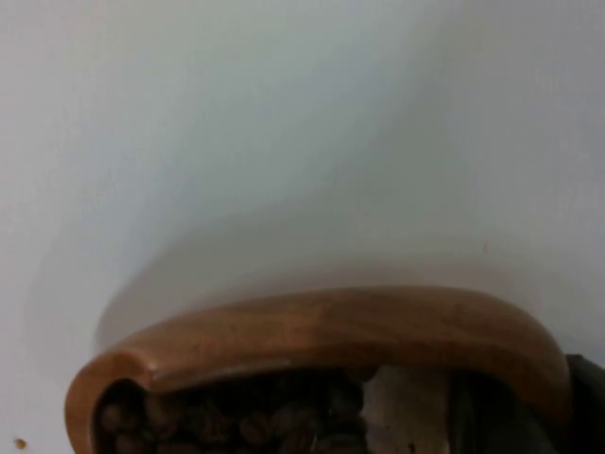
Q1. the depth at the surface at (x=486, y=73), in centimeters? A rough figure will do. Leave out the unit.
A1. 11

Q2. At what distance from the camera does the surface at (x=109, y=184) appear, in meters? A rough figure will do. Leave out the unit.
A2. 0.12

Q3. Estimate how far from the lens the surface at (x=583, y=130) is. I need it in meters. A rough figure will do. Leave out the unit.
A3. 0.12

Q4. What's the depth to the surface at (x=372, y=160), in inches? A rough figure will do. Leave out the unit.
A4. 5

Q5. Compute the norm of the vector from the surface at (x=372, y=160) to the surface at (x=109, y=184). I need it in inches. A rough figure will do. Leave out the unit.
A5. 2

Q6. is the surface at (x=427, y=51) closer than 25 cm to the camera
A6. yes

